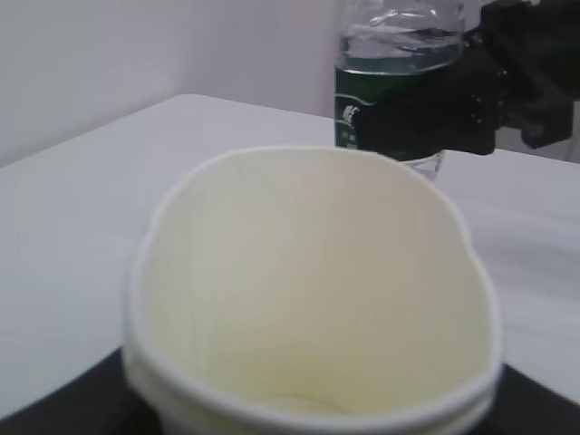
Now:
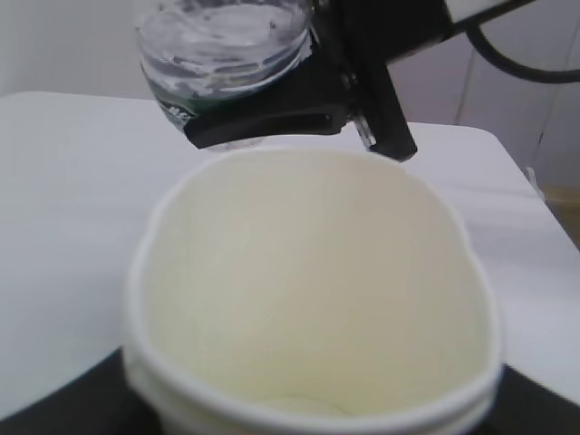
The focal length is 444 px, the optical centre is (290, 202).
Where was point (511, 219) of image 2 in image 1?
out of view
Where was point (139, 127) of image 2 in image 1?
[275, 133]
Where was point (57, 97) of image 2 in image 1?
[210, 101]
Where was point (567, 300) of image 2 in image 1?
out of view
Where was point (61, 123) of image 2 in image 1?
[215, 124]
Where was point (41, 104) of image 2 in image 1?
[198, 106]
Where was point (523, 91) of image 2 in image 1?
out of view
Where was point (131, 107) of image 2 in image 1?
[268, 115]
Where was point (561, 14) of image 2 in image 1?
out of view
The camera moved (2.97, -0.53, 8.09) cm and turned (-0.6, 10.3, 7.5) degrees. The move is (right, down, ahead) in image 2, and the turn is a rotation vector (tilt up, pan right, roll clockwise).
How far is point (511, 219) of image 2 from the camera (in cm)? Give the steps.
In image 1: out of view, so can't triangulate
Depth ~ 34.4 cm
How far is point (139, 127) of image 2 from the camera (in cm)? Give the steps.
In image 1: (275, 133)
Lens distortion: small
Without the rotation = (275, 133) rotated by (0.6, -10.3, -7.5) degrees = (184, 134)
Disparity in x = 184 - 139 = 45 px
Pixels from centre = 184 - 290 = -106 px
Depth = (focal length * move right - pixels from centre * move ahead) / disparity = (444 * 2.97 - (-106) * 8.09) / 45 = (1318.68 - (-857.54)) / 45 = 2176.22 / 45 = 48.4 cm
